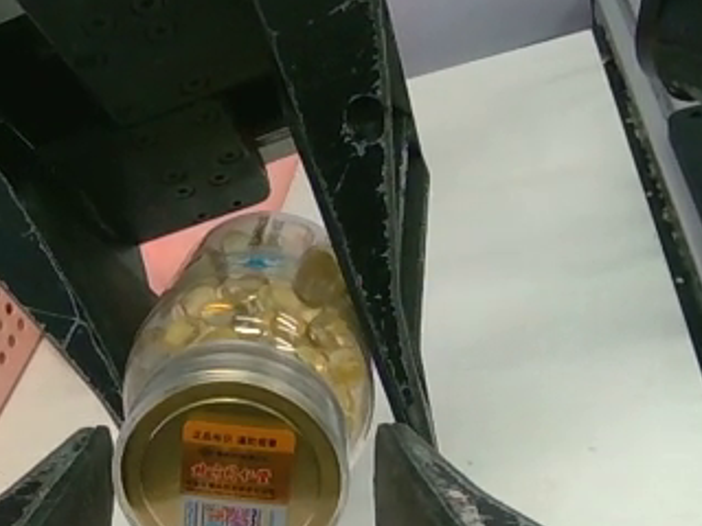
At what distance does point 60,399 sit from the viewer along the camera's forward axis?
0.518 meters

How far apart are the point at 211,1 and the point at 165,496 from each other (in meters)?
0.090

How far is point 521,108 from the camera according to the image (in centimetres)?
59.9

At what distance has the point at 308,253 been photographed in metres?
0.185

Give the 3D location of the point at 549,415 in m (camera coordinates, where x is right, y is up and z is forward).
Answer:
(0.091, -0.071, 0.405)

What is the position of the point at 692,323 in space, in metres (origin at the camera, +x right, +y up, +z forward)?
(0.161, -0.030, 0.424)

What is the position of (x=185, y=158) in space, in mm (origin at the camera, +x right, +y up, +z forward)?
(-39, 24, 201)

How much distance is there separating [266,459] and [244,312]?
3.1cm

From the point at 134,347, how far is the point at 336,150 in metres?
0.056

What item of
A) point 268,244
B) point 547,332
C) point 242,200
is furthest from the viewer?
point 547,332

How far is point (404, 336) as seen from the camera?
0.178 metres

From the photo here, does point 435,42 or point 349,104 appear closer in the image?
point 349,104

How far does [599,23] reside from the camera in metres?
0.676

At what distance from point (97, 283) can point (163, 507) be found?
0.063 meters

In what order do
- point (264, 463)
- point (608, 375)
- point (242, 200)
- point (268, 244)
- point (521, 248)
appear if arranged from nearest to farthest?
1. point (264, 463)
2. point (268, 244)
3. point (242, 200)
4. point (608, 375)
5. point (521, 248)

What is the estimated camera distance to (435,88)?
2.146 ft

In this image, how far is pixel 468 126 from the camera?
603mm

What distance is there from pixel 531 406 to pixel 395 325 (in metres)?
0.253

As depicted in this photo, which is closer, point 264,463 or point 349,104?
point 264,463

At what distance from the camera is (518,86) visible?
621 mm

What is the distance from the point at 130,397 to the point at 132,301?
0.164 ft

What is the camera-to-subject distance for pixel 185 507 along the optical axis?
140mm
